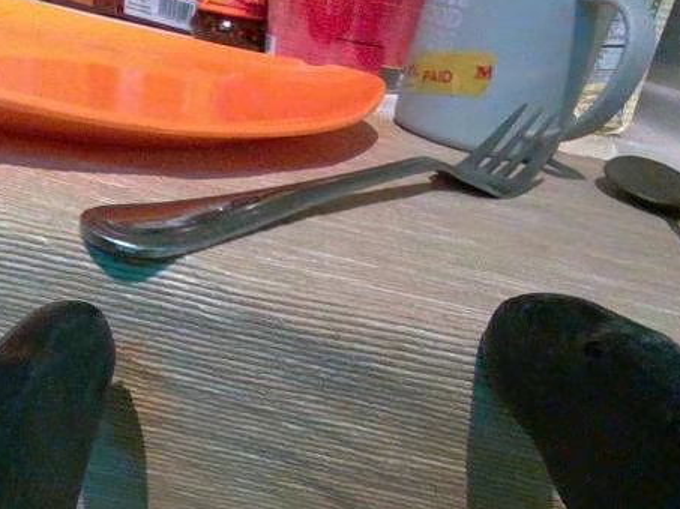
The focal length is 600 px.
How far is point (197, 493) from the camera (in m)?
0.123
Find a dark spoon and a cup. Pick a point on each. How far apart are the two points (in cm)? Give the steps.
Dark spoon: at (646, 179), depth ≈ 24.0 cm
Cup: at (517, 14), depth ≈ 23.2 cm
Gap in the image plane ≈ 8.4 cm
Depth gap = 24.0 − 23.2 = 0.8 cm
Straight-line distance = √(gap in the image plane² + depth gap²) = √(8.4² + 0.8²) = 8.4 cm
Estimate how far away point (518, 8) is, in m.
0.231
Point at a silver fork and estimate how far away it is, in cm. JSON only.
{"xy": [143, 231], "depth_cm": 11.1}
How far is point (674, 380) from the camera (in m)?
0.068
